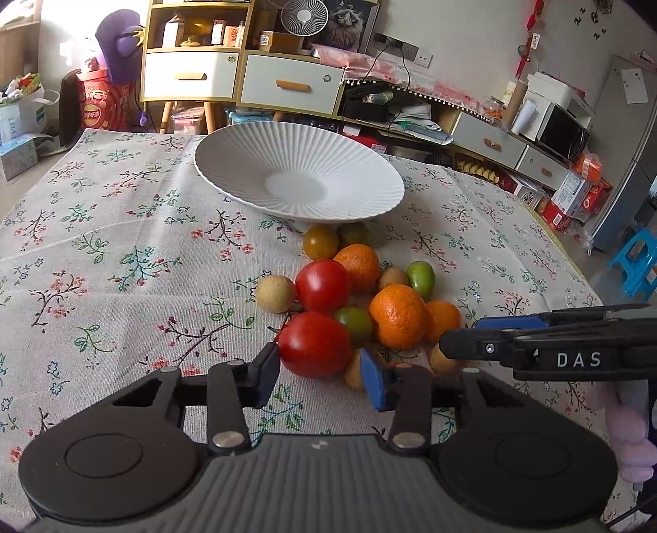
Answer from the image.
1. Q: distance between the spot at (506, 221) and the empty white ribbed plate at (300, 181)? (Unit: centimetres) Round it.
33 centimetres
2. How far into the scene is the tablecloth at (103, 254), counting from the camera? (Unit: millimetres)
197 millimetres
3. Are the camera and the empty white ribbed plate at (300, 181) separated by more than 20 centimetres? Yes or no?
yes
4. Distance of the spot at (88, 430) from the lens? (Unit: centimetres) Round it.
5 centimetres
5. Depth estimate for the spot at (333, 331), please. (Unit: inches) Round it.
6 inches
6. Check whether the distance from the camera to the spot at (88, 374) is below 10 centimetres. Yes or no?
no
